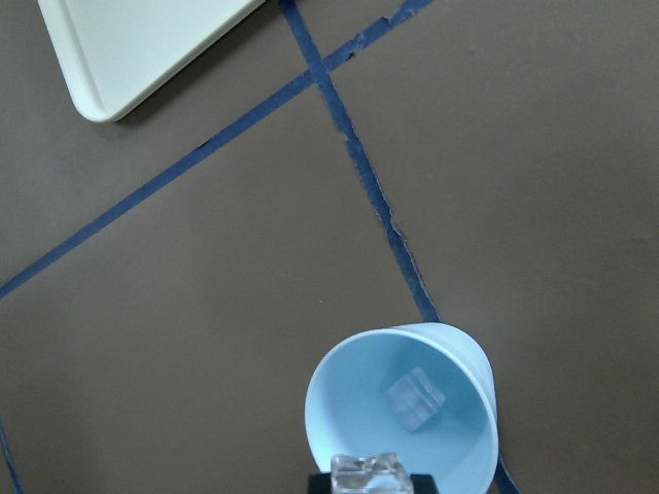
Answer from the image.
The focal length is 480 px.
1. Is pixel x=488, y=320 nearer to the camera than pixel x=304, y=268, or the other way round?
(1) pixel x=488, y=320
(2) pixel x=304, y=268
1
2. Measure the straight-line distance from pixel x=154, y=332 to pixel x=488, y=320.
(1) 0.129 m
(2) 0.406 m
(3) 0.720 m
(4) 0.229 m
4
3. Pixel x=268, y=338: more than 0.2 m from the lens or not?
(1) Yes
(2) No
1
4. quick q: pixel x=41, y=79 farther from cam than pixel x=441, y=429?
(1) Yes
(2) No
1
